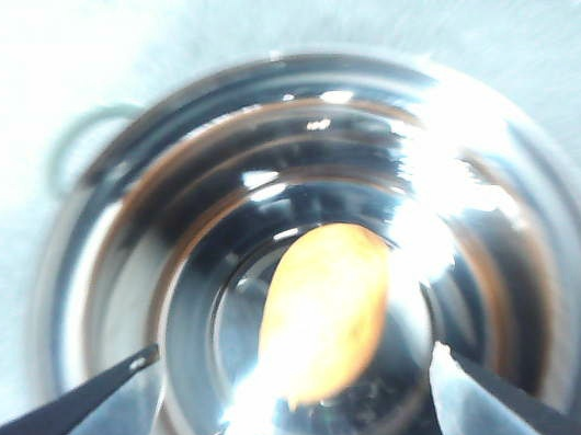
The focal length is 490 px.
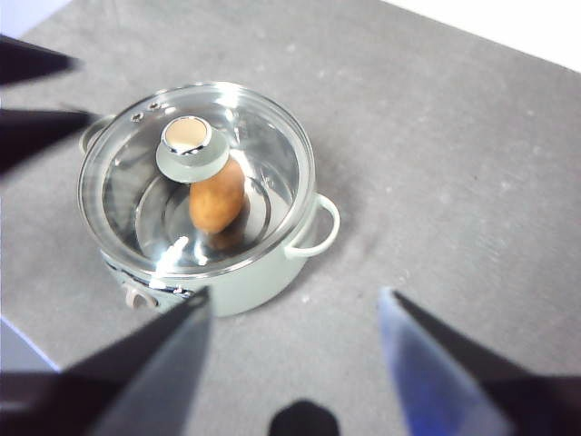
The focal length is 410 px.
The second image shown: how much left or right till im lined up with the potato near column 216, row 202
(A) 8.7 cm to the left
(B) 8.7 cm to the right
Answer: (A)
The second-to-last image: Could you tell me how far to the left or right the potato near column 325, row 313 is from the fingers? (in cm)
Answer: 1.3 cm to the right
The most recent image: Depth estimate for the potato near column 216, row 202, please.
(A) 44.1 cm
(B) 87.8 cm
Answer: (A)
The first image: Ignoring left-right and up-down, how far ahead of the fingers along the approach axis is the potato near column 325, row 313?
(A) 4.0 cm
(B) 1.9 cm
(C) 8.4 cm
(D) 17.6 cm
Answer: (C)
